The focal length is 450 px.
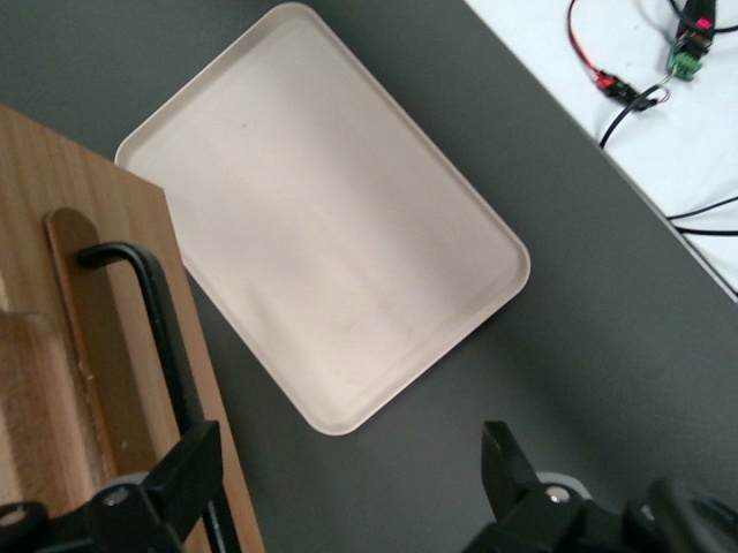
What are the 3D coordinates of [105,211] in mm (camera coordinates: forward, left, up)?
(213, 130, 32)

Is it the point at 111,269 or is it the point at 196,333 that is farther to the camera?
the point at 196,333

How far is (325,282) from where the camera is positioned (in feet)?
1.48

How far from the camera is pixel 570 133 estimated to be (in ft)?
1.45

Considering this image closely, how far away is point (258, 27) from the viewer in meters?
0.47

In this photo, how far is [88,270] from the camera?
0.18 meters

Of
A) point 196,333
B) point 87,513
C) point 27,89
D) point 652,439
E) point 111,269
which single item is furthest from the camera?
point 27,89

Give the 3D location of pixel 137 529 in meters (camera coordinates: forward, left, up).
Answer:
(0.080, 0.043, -0.046)

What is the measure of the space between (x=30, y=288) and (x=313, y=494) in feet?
1.18

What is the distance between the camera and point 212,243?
18.18 inches

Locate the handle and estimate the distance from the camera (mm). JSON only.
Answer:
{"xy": [162, 333], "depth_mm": 177}

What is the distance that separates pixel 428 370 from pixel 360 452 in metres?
0.11

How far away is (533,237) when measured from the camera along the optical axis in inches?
17.28

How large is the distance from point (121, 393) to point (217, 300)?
0.921 ft

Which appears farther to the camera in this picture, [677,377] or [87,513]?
[677,377]

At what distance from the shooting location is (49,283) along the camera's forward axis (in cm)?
16.8

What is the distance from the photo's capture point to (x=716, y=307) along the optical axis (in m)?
0.42

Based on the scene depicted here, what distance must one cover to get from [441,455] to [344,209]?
264 mm
